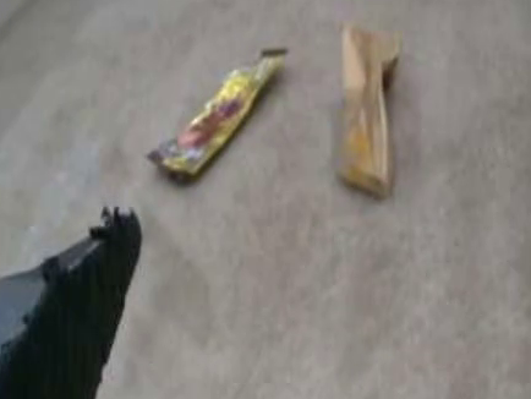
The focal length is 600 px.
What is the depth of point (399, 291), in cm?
53.5
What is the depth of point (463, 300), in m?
0.515
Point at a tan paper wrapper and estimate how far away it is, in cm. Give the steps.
Pixel: (368, 50)
Edges: (367, 191), (370, 32)
Apparent size = √((370 − 367)² + (191 − 32)²) = 159 px
Real size ≈ 16.7 cm
Distance from the camera = focal length × real size ÷ apparent size = 600 × 16.7 ÷ 159 = 63.0 cm
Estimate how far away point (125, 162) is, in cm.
75.6
